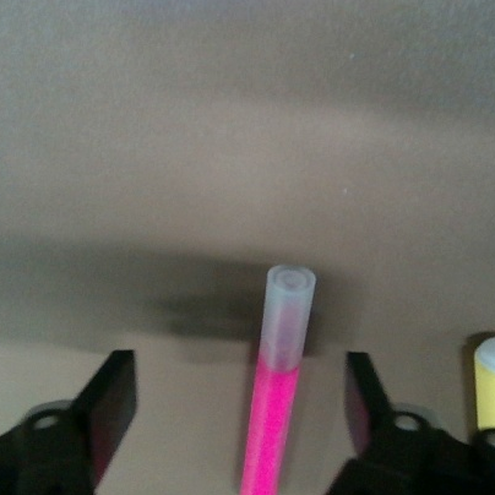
Question: where's the marker at [273, 428] from the tool tip, lateral vertical and depth
Answer: Right: 12 mm, then down: 21 mm, then forward: 13 mm.

